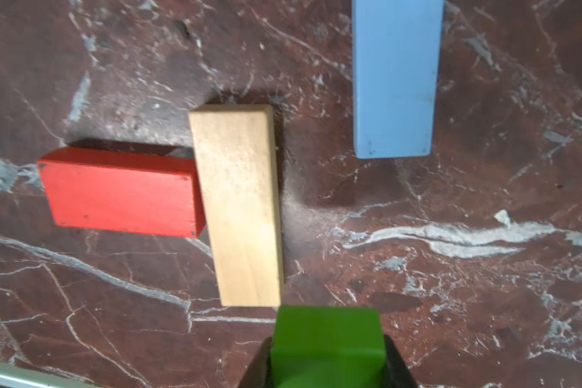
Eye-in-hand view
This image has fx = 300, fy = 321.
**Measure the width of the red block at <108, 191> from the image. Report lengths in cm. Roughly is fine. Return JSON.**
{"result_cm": 3}

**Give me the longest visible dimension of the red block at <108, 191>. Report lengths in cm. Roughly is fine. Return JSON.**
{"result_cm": 6}

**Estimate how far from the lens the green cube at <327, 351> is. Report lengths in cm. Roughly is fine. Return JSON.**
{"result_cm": 8}

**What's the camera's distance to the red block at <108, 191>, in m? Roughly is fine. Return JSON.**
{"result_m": 0.12}

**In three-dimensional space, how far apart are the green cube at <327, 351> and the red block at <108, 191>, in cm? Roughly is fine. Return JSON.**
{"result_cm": 11}

